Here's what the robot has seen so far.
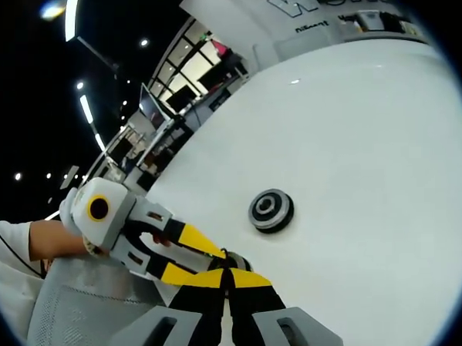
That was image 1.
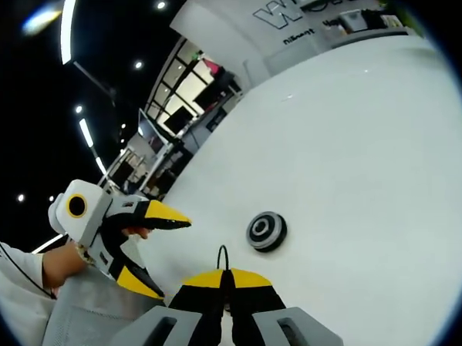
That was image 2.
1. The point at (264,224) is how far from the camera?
16.1 centimetres
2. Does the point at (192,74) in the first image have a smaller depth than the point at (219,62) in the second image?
no
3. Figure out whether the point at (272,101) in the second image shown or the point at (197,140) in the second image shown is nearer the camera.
the point at (272,101) in the second image shown
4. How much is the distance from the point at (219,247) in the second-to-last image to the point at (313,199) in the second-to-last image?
11.5 centimetres
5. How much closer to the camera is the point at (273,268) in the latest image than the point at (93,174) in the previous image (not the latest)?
360.8 centimetres
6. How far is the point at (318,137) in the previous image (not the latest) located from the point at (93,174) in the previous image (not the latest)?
563.6 centimetres
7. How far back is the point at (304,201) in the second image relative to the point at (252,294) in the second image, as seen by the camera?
10.4 centimetres
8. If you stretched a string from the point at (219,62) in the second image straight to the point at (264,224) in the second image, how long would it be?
246.5 centimetres
